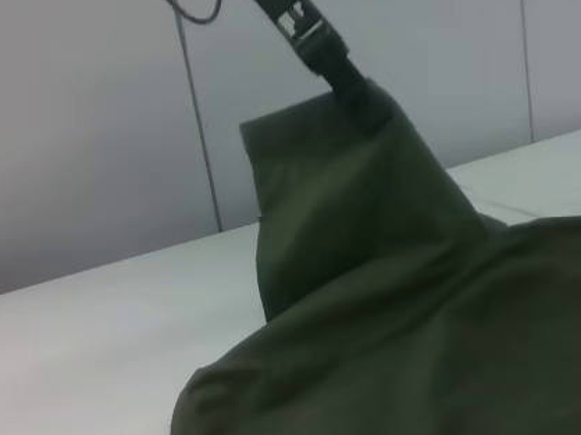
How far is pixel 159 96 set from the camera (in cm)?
81.4

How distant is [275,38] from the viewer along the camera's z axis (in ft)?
2.76

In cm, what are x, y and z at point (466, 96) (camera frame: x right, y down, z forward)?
(20.0, -13.8, 94.4)

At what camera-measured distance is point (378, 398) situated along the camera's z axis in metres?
0.46

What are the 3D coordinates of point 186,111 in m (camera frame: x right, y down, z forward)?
(-0.101, -0.103, 0.828)

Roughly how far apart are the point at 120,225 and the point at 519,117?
1.563 ft

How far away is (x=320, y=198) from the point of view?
593 millimetres

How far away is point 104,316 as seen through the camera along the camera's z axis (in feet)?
2.19

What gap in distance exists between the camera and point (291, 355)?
0.51 meters

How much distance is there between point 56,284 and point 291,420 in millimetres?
376

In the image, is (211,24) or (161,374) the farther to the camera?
(211,24)

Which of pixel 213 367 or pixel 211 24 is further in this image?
pixel 211 24

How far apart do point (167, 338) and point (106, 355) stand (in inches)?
1.66

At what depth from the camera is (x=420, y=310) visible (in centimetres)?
54.8

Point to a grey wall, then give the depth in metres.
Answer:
(34, 84), 0.772 metres

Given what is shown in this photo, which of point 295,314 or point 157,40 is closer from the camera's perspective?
point 295,314

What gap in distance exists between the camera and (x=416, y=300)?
0.56 m

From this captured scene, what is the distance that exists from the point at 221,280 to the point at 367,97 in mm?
207
